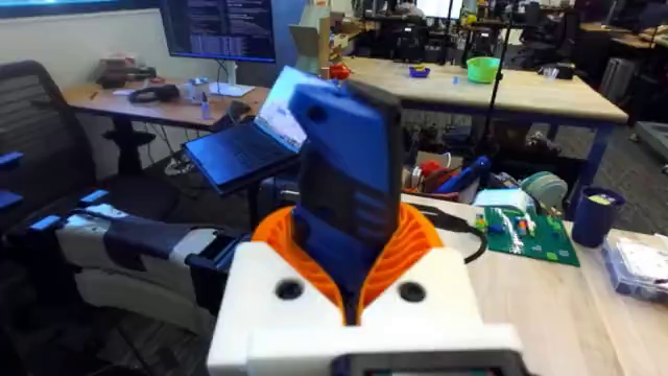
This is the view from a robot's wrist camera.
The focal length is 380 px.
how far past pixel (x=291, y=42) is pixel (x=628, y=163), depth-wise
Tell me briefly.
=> The extra depth of pixel (x=628, y=163) over pixel (x=291, y=42) is 2.4 ft.
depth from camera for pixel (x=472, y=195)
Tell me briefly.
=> Pixel (x=472, y=195) lies at roughly 3.4 ft from the camera.
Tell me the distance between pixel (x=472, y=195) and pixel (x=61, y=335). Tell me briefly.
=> Taking depth into account, pixel (x=472, y=195) and pixel (x=61, y=335) are 5.7 ft apart.
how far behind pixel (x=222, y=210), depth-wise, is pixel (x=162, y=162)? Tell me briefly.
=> Seen from the camera, pixel (x=162, y=162) lies further off than pixel (x=222, y=210) by about 1.8 ft.
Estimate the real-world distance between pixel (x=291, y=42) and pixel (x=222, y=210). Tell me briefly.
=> The straight-line distance between pixel (x=291, y=42) and pixel (x=222, y=210) is 3.7 ft.
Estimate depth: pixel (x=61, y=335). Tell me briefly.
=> The distance from the camera to pixel (x=61, y=335) is 5.3 ft.
